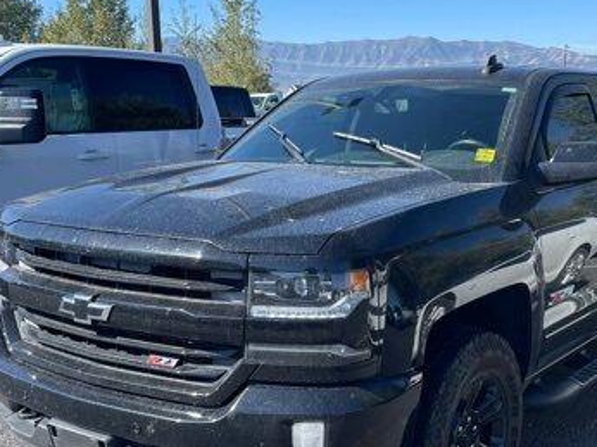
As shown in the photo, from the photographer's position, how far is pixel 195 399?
2.63m

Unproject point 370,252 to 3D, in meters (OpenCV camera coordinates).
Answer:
(0.23, 0.09, 2.52)

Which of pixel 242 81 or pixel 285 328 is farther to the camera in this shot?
pixel 242 81

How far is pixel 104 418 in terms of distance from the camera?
2776 millimetres

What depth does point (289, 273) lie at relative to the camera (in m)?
2.50

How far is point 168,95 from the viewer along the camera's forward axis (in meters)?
6.69

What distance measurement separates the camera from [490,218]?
3098 mm

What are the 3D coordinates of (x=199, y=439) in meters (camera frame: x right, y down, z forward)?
(-0.32, 0.70, 2.58)

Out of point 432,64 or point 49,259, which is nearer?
point 49,259

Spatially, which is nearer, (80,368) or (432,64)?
(80,368)

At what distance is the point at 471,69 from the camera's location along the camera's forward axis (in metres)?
4.13

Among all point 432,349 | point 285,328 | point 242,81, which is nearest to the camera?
point 285,328

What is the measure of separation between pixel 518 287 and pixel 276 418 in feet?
4.37

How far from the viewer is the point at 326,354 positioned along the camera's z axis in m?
2.46

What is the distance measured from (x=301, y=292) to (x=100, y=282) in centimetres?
79

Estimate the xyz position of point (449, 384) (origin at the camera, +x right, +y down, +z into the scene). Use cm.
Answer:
(55, 58, 282)

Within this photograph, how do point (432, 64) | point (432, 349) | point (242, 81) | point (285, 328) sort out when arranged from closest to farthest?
point (285, 328), point (432, 349), point (432, 64), point (242, 81)

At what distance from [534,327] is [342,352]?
4.16 feet

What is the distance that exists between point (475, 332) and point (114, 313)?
4.41ft

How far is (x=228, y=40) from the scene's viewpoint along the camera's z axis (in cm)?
3092

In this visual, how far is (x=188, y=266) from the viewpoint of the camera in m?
2.60

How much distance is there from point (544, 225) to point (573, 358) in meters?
1.24

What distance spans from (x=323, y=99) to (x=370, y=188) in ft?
4.68
